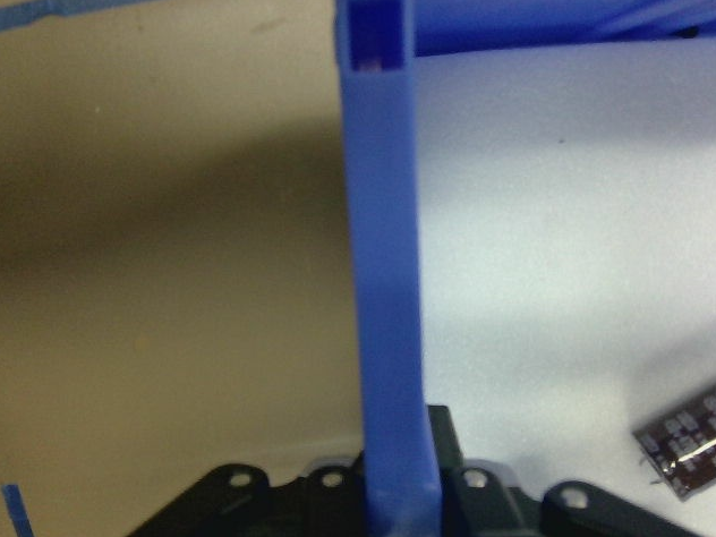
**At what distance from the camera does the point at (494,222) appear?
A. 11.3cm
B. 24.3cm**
B. 24.3cm

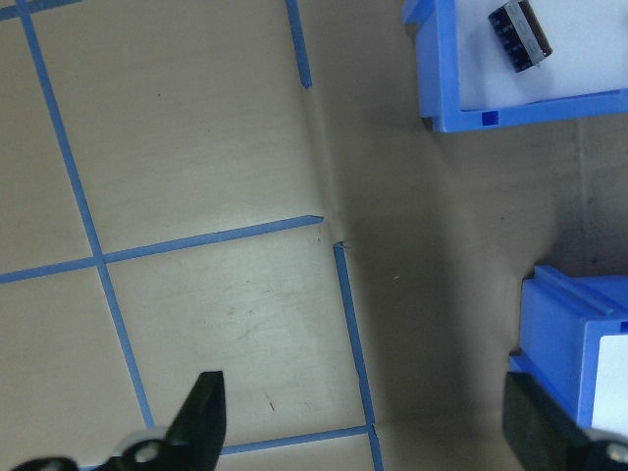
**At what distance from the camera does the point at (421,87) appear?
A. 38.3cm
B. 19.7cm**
A. 38.3cm

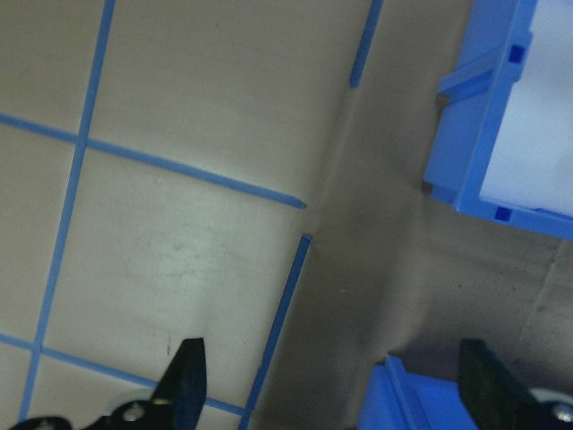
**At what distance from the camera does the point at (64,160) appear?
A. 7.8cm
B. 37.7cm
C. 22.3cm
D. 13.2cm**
B. 37.7cm

